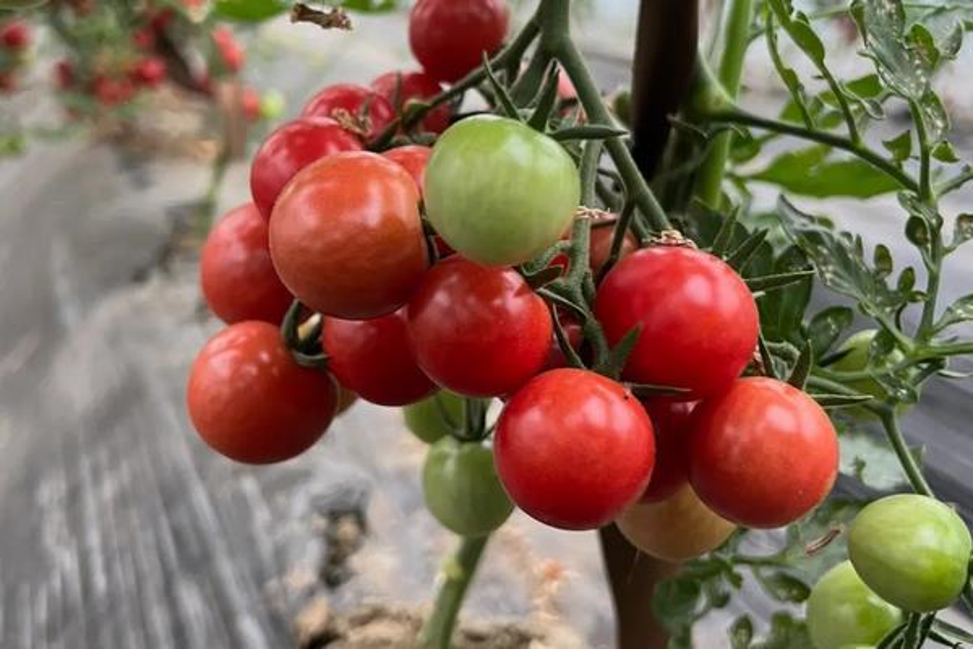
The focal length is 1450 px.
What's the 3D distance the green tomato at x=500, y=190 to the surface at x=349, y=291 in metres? about 0.036 m
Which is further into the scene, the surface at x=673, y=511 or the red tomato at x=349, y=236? the surface at x=673, y=511
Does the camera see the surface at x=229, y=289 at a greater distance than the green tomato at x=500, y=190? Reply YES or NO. YES
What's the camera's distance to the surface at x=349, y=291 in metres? about 0.267 m
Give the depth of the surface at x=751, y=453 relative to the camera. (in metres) about 0.271 m
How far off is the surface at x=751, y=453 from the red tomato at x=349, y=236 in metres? about 0.085 m
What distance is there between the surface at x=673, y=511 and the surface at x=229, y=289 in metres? about 0.113 m
